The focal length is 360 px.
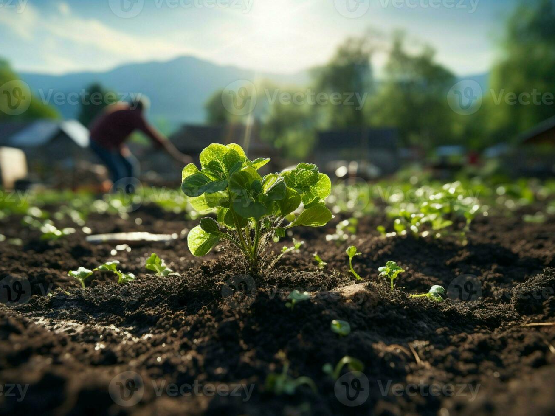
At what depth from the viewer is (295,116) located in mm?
48297

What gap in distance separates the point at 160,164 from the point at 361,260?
1171 inches

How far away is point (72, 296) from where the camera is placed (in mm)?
2165

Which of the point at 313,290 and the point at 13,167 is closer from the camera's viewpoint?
the point at 313,290

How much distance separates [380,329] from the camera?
1.70 m

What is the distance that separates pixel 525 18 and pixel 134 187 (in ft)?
125

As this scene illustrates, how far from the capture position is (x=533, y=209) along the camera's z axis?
5955mm

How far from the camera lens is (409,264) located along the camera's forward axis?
267cm

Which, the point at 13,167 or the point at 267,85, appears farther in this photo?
the point at 267,85

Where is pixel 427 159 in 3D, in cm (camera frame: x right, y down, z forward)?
(1688, -549, 4048)

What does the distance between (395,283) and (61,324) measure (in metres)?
1.95

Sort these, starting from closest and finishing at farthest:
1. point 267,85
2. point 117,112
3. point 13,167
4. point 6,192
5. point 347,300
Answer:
1. point 347,300
2. point 117,112
3. point 6,192
4. point 13,167
5. point 267,85

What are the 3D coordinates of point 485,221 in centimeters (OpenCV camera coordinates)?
(270, 17, 468)

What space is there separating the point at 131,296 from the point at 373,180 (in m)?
15.3

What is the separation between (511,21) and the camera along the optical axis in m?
32.2

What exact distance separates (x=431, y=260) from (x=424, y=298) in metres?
0.87

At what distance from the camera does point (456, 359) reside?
4.94 ft

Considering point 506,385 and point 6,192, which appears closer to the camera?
point 506,385

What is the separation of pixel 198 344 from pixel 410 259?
6.13 feet

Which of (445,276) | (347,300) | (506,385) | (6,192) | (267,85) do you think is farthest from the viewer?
(267,85)

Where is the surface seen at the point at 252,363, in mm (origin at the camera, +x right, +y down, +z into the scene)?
(-95, 598, 1367)

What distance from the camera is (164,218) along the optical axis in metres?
5.47

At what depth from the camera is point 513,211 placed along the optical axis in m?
5.76
